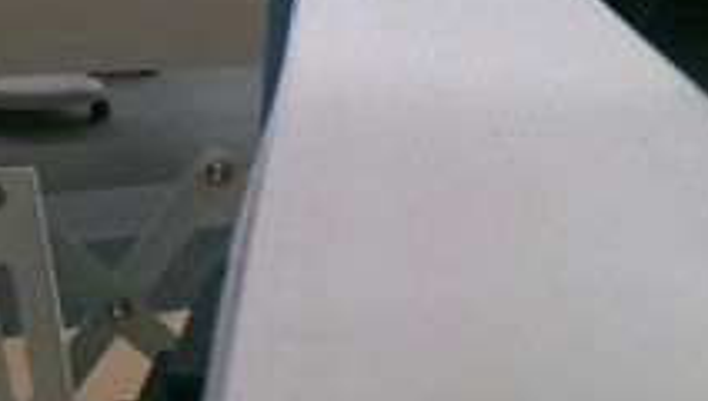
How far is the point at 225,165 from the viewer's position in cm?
23.0

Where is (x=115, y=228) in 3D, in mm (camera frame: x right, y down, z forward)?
(-502, 60, 1499)

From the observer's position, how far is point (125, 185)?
1.645 meters

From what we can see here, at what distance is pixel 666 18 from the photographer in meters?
1.319

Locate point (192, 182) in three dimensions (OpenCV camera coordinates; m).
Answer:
(-0.052, -0.006, 0.230)

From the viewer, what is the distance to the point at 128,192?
162.0cm

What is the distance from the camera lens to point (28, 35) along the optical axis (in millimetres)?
1287

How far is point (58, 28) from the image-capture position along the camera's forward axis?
4.276 ft

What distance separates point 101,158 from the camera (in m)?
1.738

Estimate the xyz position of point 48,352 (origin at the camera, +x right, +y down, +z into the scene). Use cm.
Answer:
(-10.0, 5.0, 22.8)

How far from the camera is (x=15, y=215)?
0.670 ft

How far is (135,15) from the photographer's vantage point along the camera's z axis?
4.411ft
